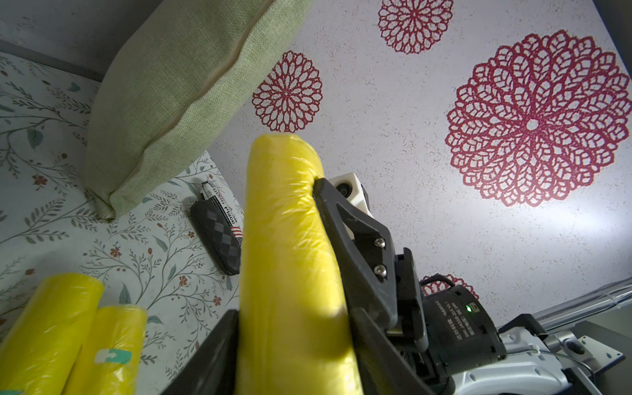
Prompt: Could you check which is nearer to the camera, pixel (519, 62) or pixel (368, 335)?
Response: pixel (368, 335)

Prompt: Which is the more distant of pixel (46, 346) and the yellow roll at (290, 239)?
Response: pixel (46, 346)

Prompt: What's the length of the vector from the yellow roll at (290, 239) to pixel (368, 335)?
Response: approx. 43 millimeters

